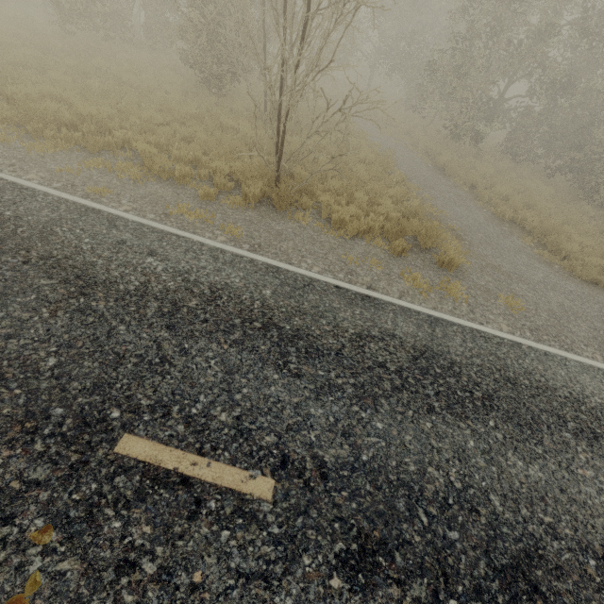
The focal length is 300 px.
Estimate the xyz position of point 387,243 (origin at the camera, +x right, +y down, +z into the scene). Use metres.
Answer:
(2.08, -1.41, 7.34)

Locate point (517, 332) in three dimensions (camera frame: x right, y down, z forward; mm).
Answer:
(4318, 614, 6047)

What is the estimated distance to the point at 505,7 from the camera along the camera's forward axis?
45.2ft

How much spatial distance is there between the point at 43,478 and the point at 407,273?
6543 mm

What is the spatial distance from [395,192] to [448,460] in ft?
28.0

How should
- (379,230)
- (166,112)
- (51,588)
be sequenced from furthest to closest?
(166,112) → (379,230) → (51,588)

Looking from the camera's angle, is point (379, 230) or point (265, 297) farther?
point (379, 230)

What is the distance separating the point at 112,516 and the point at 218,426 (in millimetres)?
1060

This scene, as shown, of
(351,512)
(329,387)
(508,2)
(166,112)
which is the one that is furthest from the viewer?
(508,2)

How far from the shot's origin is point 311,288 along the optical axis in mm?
5289

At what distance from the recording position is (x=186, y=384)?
3.39 metres

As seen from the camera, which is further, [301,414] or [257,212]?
[257,212]

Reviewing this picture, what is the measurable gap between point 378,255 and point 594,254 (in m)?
7.98

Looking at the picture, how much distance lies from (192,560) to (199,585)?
0.56 ft

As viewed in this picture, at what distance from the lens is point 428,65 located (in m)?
14.9

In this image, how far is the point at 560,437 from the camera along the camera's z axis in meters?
4.10

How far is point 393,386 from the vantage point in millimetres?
4062

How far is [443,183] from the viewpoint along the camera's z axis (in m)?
13.3

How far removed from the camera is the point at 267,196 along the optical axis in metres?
7.91

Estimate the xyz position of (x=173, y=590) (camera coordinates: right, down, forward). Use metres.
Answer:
(-0.95, 2.13, 2.23)

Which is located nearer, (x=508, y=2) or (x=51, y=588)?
(x=51, y=588)

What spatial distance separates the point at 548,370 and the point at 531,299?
8.93 feet

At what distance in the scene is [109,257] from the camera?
4.62m
